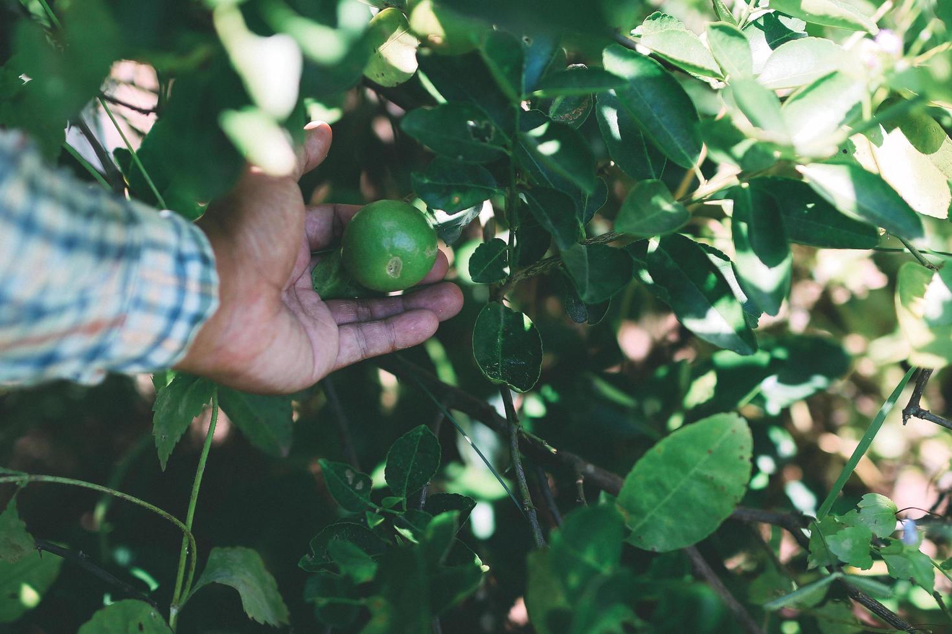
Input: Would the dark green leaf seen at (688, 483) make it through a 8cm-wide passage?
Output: yep
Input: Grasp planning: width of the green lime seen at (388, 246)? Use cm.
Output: 4.7cm
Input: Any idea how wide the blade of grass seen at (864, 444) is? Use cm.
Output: 0.4cm
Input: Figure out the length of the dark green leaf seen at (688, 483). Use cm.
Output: 6.9cm
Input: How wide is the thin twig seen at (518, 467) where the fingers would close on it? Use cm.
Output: 0.4cm
